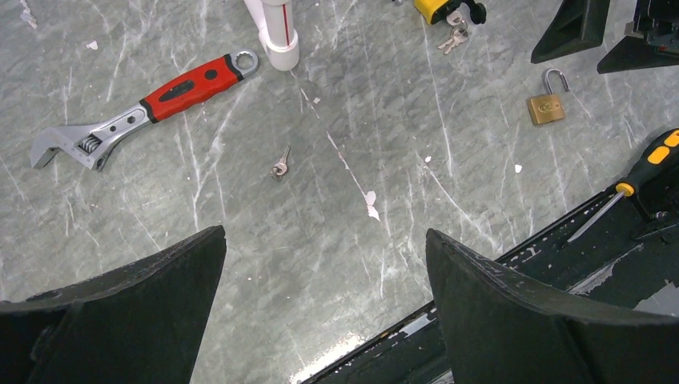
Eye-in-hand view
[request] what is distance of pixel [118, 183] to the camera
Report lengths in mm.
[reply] 365 mm
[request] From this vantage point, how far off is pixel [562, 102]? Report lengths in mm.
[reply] 413 mm
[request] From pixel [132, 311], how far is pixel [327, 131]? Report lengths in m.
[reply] 0.324 m
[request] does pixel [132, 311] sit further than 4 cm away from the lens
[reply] Yes
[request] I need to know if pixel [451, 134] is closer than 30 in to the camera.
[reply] Yes
